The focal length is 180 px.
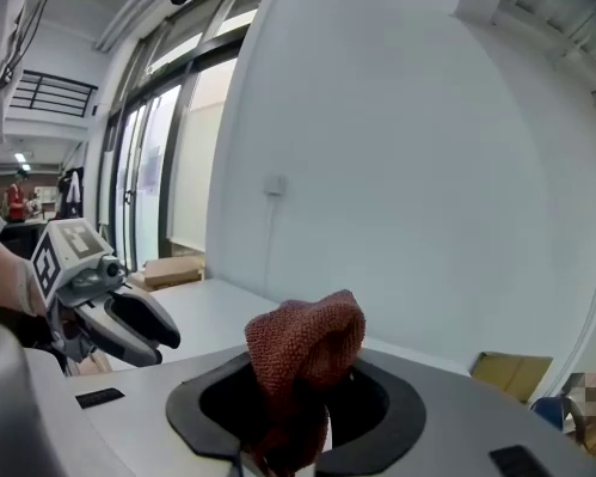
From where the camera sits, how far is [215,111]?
3.920 feet

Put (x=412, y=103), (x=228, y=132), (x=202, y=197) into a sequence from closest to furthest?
(x=412, y=103) < (x=228, y=132) < (x=202, y=197)

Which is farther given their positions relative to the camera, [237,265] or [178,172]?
[178,172]

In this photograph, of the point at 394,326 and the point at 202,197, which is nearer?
the point at 394,326

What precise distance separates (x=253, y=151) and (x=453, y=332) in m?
1.163

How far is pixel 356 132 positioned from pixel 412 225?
405 mm

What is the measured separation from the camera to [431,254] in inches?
22.40

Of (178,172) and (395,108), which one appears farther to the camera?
(178,172)

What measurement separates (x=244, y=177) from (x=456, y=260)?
94.6cm

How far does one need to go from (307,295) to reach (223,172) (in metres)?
0.703

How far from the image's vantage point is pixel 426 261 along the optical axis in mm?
576

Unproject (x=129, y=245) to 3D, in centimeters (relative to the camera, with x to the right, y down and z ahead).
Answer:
(-196.2, 4.6, 164.7)

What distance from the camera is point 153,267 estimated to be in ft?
2.365

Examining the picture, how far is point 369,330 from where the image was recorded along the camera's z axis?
2.147ft

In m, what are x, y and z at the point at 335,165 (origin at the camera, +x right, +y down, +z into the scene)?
(0.142, -0.281, 0.669)

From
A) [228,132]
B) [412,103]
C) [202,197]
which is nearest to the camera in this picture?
[412,103]

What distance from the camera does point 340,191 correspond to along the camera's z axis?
2.198 ft

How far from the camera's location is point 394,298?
619mm

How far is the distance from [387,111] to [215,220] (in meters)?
0.894

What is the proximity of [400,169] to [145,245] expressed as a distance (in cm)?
224.4

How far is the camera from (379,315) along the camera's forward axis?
64.0cm

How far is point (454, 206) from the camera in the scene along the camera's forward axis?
532 mm

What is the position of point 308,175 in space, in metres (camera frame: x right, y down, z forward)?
(0.043, -0.254, 0.708)
